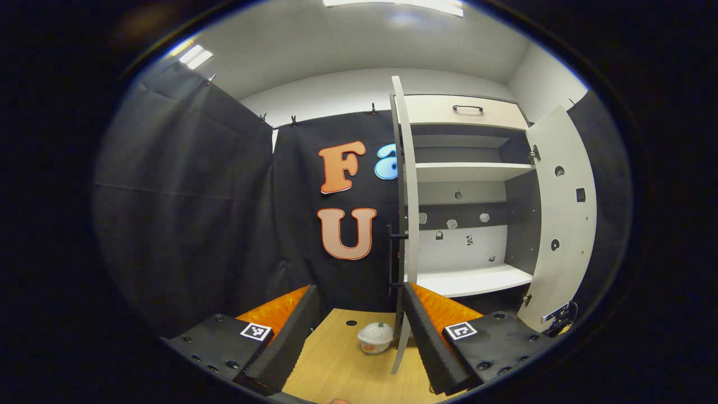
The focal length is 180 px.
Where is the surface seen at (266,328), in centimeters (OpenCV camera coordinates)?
(-5.2, 8.0, 6.8)

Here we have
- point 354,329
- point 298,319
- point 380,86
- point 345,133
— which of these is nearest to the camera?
point 298,319

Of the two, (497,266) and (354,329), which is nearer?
(497,266)

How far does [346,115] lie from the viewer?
1.074m

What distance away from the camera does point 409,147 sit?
0.280 m

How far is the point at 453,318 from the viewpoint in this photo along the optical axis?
3.05 inches

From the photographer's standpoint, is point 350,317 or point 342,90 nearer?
point 350,317

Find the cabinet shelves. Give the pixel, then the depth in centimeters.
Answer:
(477, 279), 47.2 centimeters

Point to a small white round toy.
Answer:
(375,336)

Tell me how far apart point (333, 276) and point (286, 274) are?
1.005 ft

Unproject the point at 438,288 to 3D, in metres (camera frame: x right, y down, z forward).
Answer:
(0.245, 0.296, 0.462)

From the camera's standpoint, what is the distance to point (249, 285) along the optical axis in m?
0.741

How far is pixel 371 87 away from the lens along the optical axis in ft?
5.369

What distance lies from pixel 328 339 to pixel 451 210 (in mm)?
913

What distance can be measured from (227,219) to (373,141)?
94.1 centimetres

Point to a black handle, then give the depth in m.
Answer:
(467, 108), 0.469 m

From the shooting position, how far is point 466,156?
665mm

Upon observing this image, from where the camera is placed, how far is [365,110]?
1.102 m

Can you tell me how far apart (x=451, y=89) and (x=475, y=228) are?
189.4cm

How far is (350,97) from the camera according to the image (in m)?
1.669
